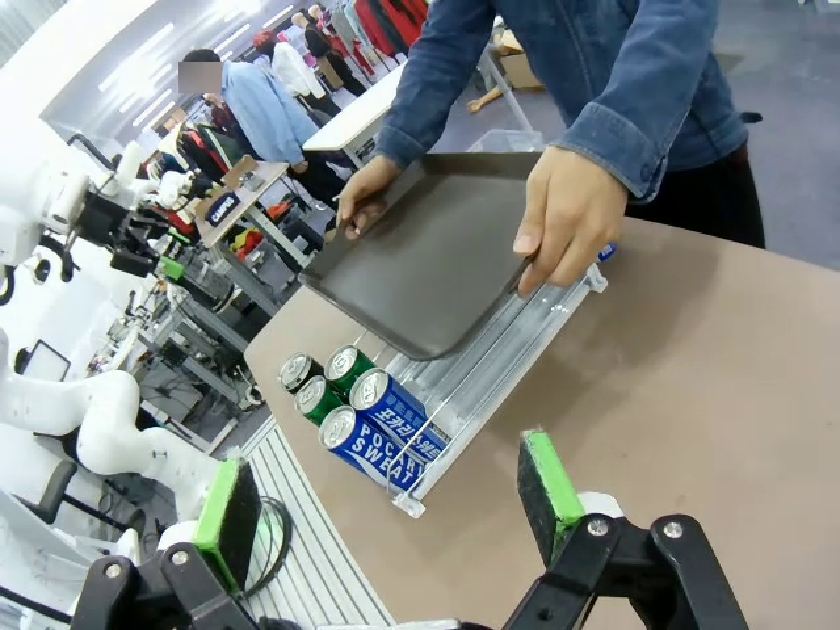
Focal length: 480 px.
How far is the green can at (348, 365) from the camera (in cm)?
56.9
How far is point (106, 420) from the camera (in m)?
0.76
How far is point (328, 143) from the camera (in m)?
2.00
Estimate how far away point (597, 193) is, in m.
0.38
